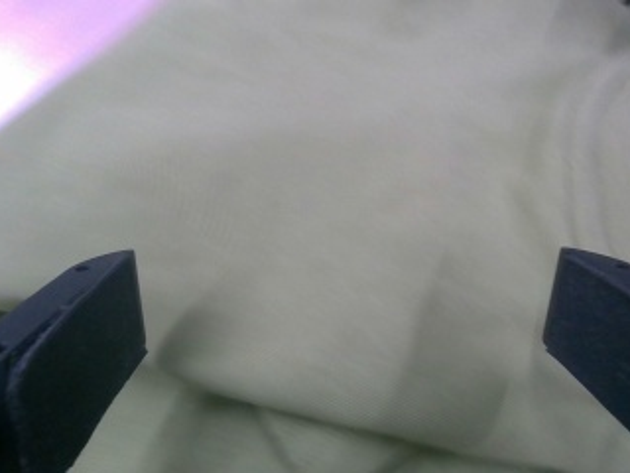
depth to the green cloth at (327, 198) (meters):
0.15
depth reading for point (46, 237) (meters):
0.13
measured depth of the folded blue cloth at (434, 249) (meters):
Not in view
